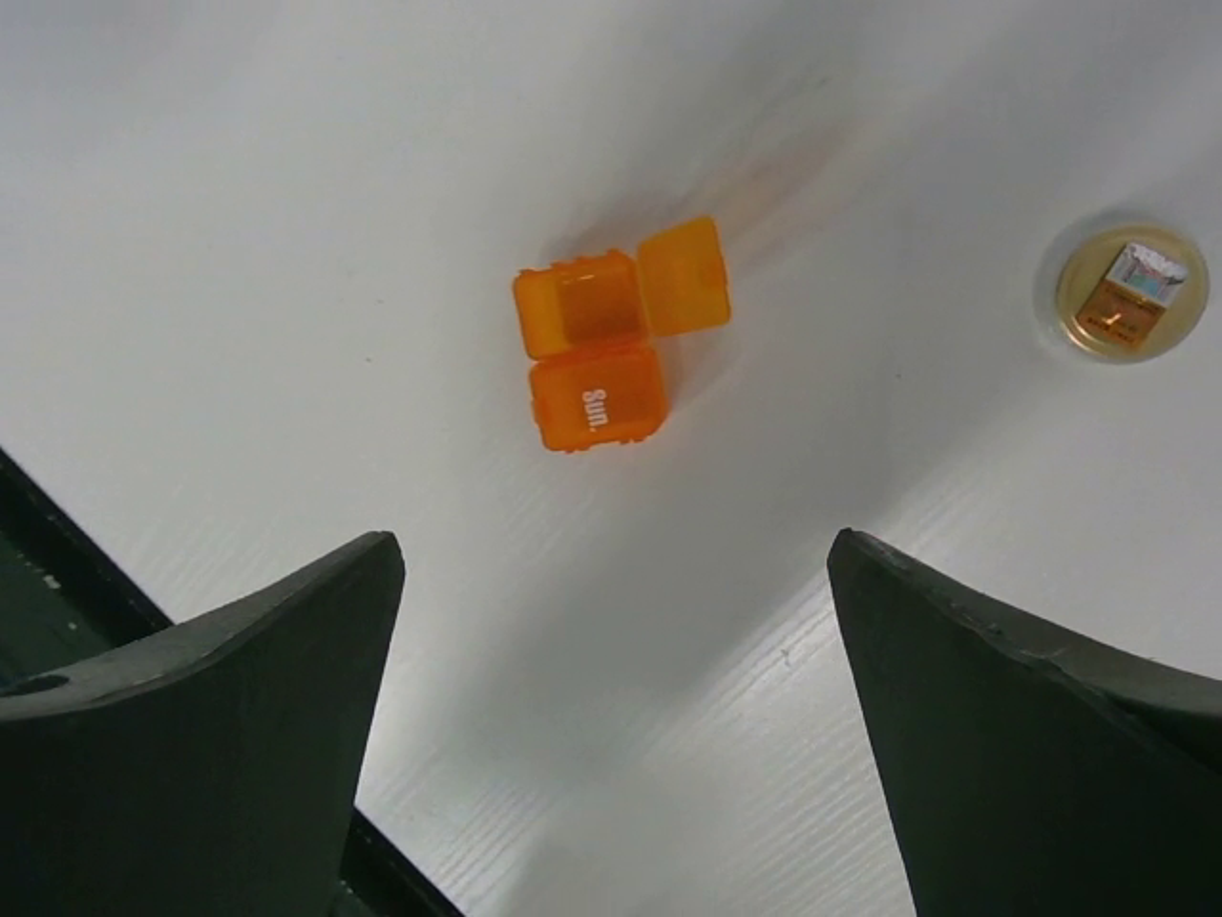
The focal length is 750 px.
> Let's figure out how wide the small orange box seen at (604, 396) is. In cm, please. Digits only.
2.8
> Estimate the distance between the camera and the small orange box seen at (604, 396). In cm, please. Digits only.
23.4
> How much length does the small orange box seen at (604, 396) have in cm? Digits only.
4.2
